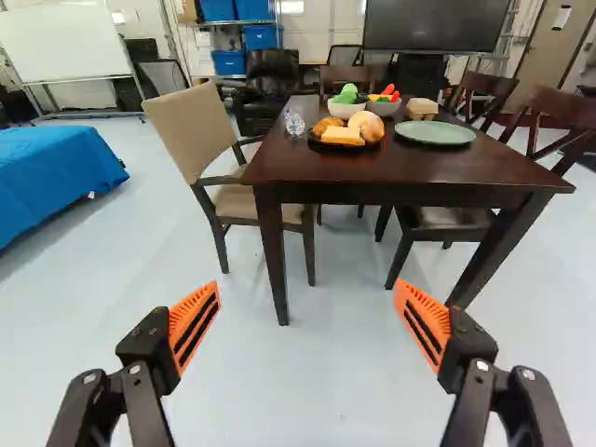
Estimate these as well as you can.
In terms of distance to the camera, between point <502, 73> and the counter near <410, 176> the larger belongs to point <502, 73>.
Looking at point <332, 199> and point <304, 25>, the camera sits closer to point <332, 199>.
The distance of the counter near <410, 176> from point <332, 199> is about 0.19 m.
Between point <256, 300> and point <321, 222>, the one closer to the camera is point <256, 300>.
The range from the camera to point <108, 175> is 1.83 m.
Along the camera's viewing axis, point <433, 123> is 0.83 m out.
